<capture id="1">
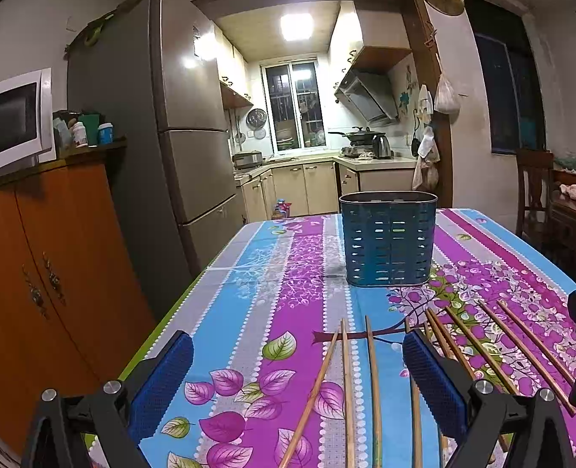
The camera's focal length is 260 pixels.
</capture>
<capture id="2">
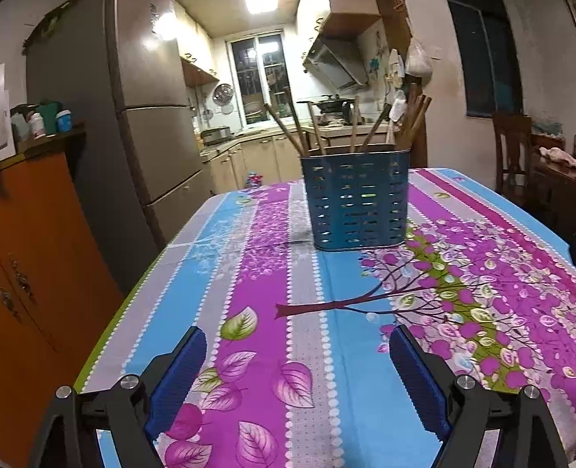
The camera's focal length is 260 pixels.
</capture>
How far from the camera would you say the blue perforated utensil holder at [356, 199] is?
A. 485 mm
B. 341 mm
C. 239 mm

B. 341 mm

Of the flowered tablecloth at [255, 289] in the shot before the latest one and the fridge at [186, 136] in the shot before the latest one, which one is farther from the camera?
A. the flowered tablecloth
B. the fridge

B. the fridge

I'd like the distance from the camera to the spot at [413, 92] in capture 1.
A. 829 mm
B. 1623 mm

B. 1623 mm

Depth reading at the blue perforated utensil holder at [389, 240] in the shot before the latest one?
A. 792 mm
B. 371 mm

B. 371 mm

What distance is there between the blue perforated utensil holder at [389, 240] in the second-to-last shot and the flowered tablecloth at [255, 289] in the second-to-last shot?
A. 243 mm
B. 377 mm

A. 243 mm

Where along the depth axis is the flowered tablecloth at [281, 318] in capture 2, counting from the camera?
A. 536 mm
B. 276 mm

B. 276 mm

